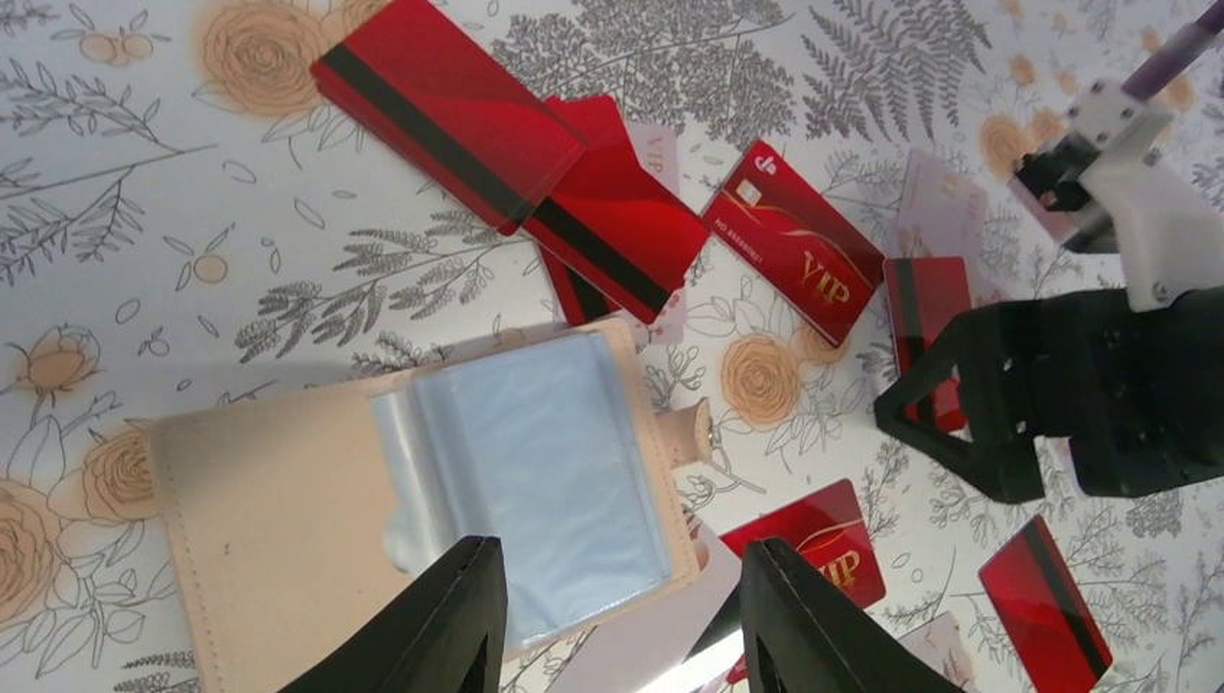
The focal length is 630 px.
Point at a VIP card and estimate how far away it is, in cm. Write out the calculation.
Position in the image: (796, 238)
Endpoints: (729, 176), (865, 307)
Size in the image = √((865 - 729)² + (307 - 176)²) = 189 px
True size ≈ 8.8 cm
Depth = focal length × true size / size in the image = 630 × 8.8 / 189 = 29.3 cm
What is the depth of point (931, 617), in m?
0.278
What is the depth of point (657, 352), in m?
0.249
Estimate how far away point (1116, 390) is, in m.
0.194
